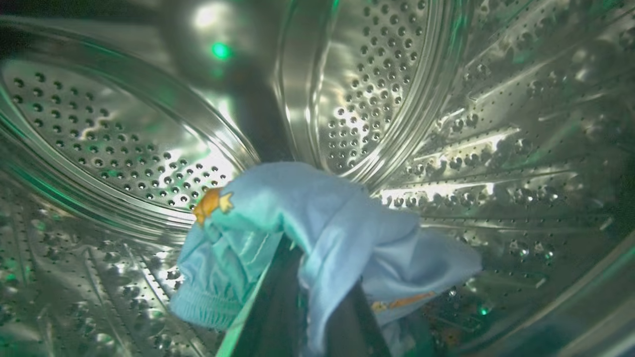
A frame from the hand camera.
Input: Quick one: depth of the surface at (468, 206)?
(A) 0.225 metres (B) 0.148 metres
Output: A
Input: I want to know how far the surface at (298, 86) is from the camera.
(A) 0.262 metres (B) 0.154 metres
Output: A
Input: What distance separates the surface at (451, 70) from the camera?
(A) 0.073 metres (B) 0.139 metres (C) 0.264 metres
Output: C
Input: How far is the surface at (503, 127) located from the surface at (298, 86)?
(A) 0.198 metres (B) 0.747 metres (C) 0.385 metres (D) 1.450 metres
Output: A
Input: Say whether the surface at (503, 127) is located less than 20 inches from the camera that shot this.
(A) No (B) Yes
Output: B
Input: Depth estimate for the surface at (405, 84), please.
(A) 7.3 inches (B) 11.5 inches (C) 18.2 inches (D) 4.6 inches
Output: B
